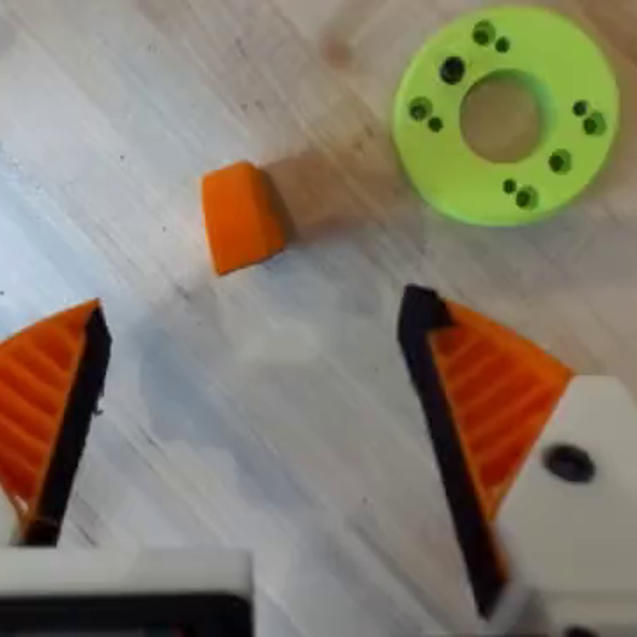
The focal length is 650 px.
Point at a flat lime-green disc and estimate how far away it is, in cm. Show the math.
Location: (505, 115)
Opposite edges: (395, 116), (618, 116)
Apparent size = 618 - 395 = 223 px
True size ≈ 9.0 cm
Depth = focal length × true size / apparent size = 650 × 9.0 / 223 = 26.2 cm
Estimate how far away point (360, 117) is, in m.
0.295
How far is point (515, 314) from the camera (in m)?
0.294
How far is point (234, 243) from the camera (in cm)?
22.0
